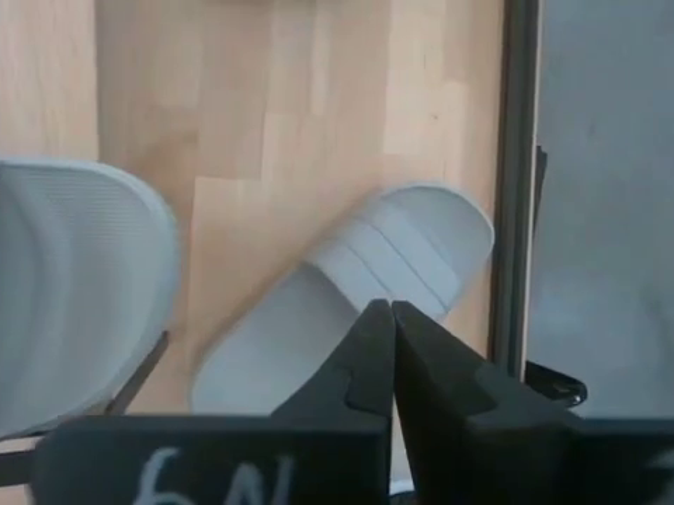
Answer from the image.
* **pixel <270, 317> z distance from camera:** 319 millimetres
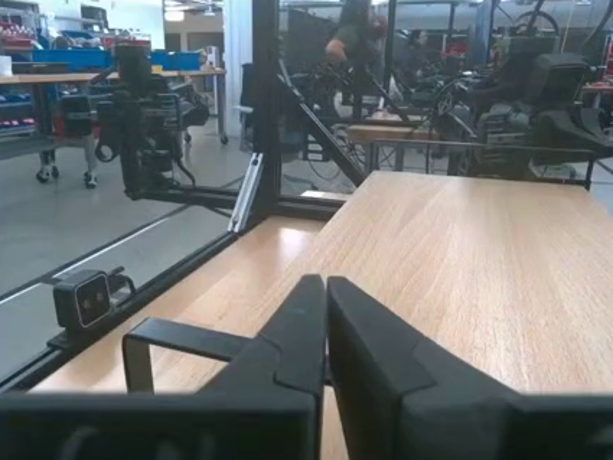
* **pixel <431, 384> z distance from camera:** 63 millimetres
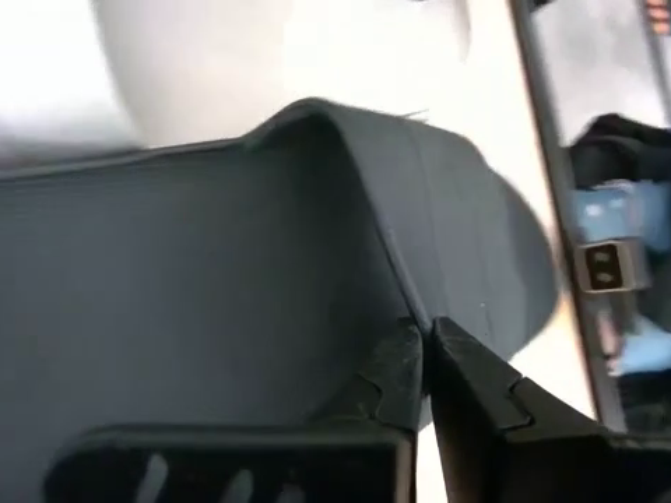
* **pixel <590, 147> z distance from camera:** 883 millimetres
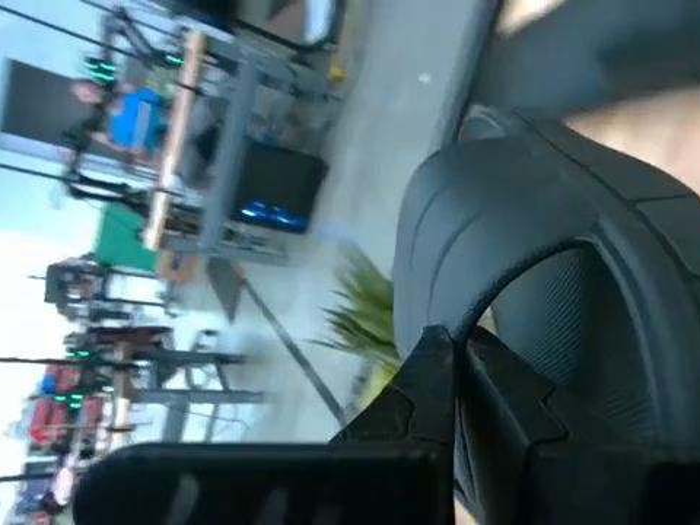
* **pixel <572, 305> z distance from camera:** 122 millimetres
